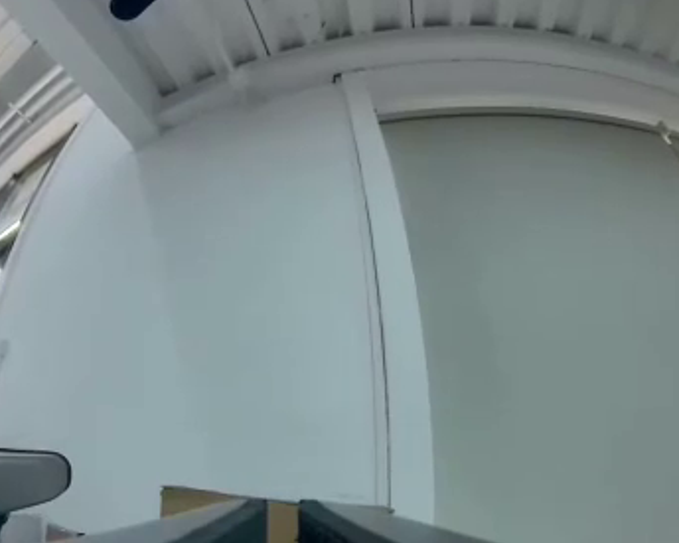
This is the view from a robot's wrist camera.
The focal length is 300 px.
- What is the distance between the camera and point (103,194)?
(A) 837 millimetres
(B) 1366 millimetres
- B
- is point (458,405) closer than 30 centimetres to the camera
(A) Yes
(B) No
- B
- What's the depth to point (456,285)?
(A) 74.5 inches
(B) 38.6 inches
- B
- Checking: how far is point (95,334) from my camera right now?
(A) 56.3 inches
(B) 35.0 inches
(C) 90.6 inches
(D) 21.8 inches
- B
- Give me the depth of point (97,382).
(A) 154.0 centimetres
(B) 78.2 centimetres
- B
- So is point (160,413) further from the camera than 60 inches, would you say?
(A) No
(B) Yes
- A
